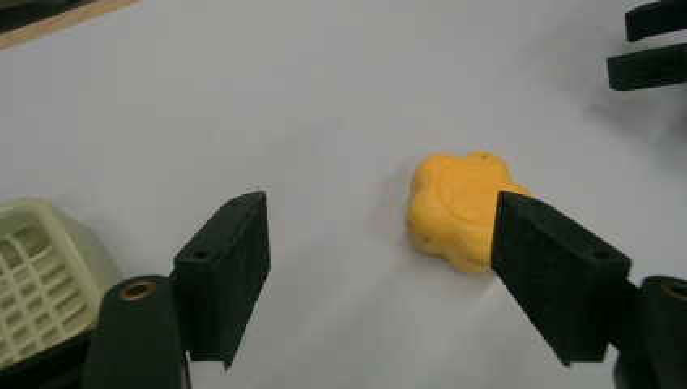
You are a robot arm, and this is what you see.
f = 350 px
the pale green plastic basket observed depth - 17 centimetres
